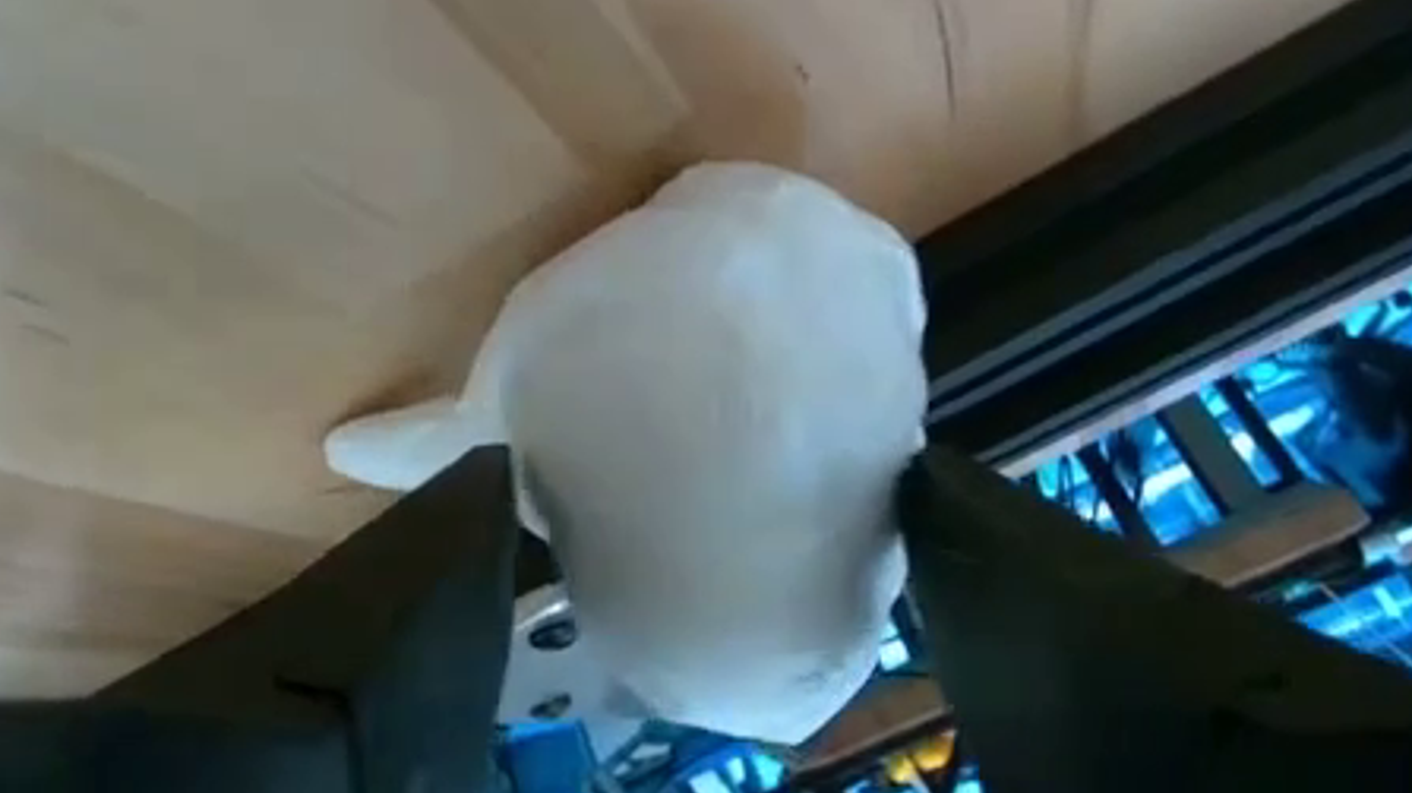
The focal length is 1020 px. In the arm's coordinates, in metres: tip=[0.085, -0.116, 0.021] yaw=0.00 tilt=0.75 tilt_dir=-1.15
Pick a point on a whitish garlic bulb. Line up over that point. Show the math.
Whitish garlic bulb: pixel (712, 440)
Where the gripper would land: (713, 492)
Gap right in the picture ≈ -0.001 m
Gap up in the picture ≈ 0.013 m
Picture right, in the arm's axes = (cos(yaw), sin(yaw)) = (cos(0.00), sin(0.00)) = (1.000, 0.000)
Picture up, in the arm's axes = (-sin(yaw), cos(yaw)) = (0.000, 1.000)
Move = gap right × picture right + gap up × picture up = -0.001 × (1.000, 0.000) + 0.013 × (0.000, 1.000) = (-0.001, 0.013) m
Target = tip + move = (0.085, -0.116) + (-0.001, 0.013) = (0.084, -0.103) m
Distance to move = √((-0.001)² + 0.013²) = 0.013 m
Lined up before moving (within 0.02 m)? 0.013 < 0.02, so yes
